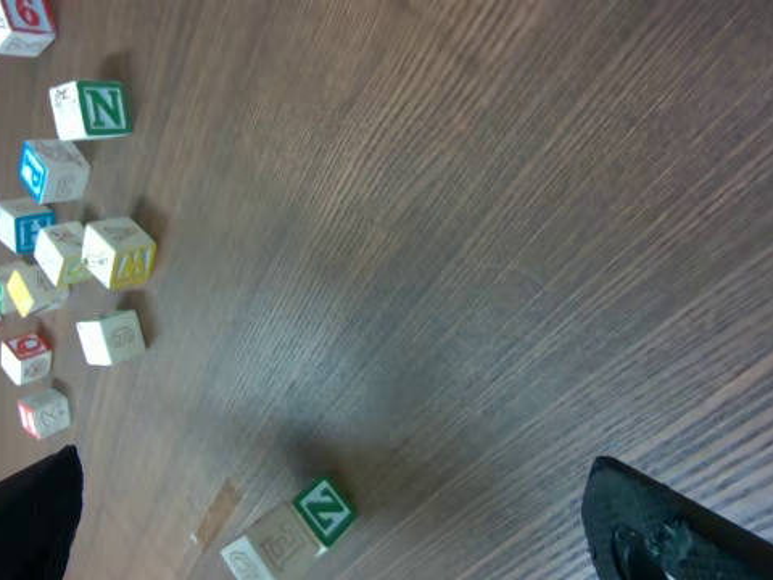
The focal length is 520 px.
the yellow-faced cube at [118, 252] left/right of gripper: Left
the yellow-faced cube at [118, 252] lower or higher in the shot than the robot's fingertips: Higher
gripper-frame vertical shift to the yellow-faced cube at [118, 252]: Down 3.5 cm
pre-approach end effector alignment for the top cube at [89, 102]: Left 13.8 cm, then up 4.6 cm
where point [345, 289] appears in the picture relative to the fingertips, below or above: Above
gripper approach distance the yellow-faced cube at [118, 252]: 21.3 cm
